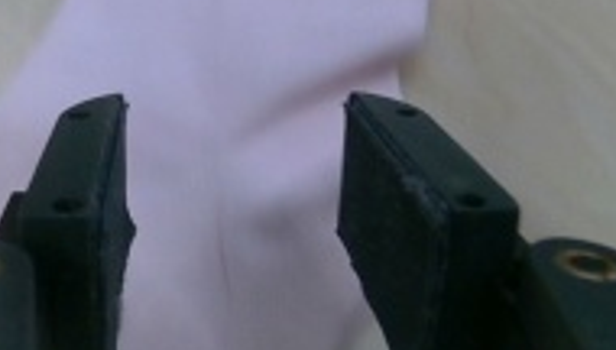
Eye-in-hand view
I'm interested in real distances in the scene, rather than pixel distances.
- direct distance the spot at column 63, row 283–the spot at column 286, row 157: 3.0 in.
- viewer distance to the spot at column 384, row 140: 3.6 in.
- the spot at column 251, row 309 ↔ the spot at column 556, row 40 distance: 3.7 in.
